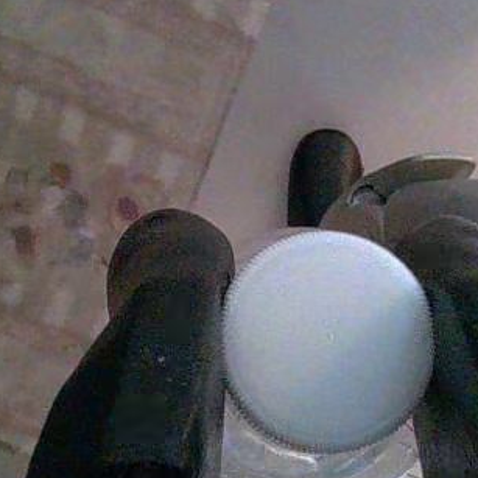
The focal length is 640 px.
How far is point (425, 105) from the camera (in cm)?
60.3
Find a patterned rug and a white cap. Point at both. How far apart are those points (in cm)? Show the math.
Patterned rug: pixel (44, 16), depth ≈ 60.0 cm
White cap: pixel (329, 347), depth ≈ 7.8 cm
Offset across the image ≈ 30.3 cm
Depth offset = 60.0 − 7.8 = 52.2 cm
Straight-line distance = √(offset across the image² + depth offset²) = √(30.3² + 52.2²) = 60.4 cm
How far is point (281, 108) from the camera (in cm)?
61.1
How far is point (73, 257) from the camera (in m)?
0.639
